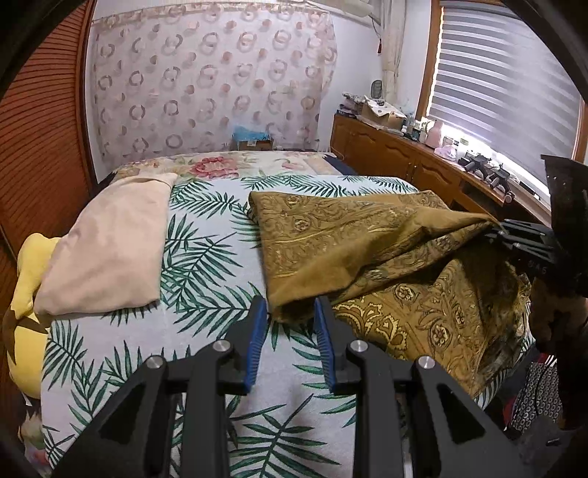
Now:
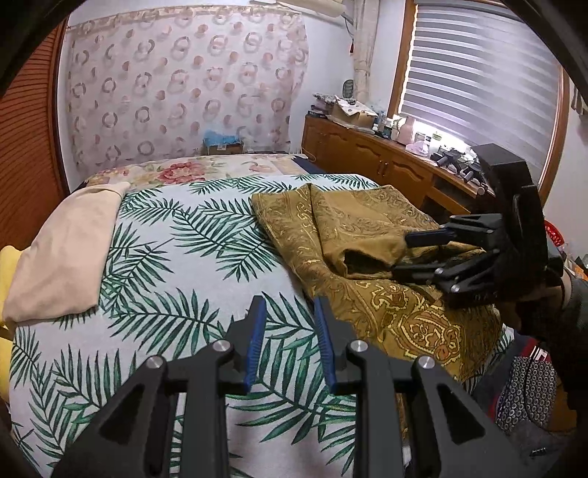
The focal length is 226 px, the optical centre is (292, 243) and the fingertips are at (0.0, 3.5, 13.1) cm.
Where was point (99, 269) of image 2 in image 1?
[157, 261]
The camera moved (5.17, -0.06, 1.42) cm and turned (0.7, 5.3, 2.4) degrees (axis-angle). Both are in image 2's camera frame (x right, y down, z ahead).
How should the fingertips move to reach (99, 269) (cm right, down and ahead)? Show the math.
Match in image 1: (157, 261)
Lens distortion: too large to triangulate
Estimated depth ≈ 17.4 cm
Right of the camera ≈ -20.6 cm
Down from the camera ≈ 2.7 cm
From the fingertips = (right, down, depth) - fingertips = (-20.6, 2.7, 17.4) - (0.0, 3.5, 13.1) = (-20.6, -0.8, 4.3) cm
If I closed now, would that point be between the fingertips? no
